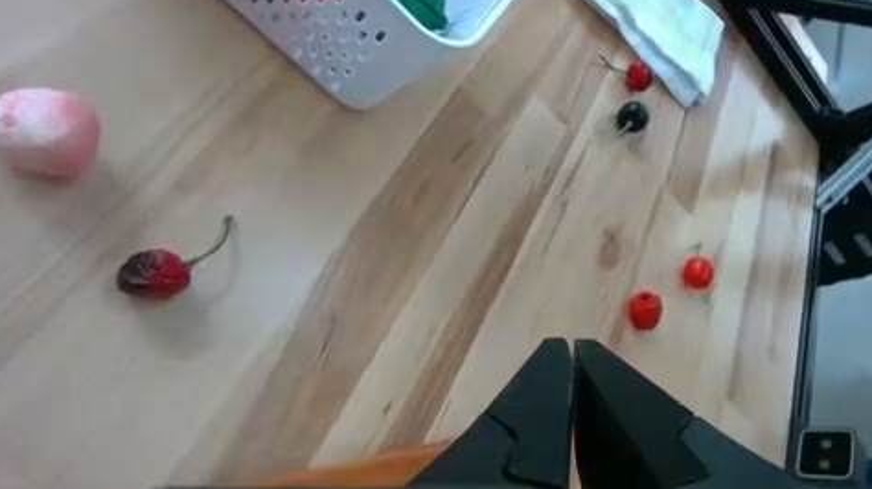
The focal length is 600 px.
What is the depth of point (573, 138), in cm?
42.0
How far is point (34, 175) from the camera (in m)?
0.211
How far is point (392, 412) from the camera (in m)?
0.278
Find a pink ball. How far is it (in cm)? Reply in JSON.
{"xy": [41, 125], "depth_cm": 19.4}
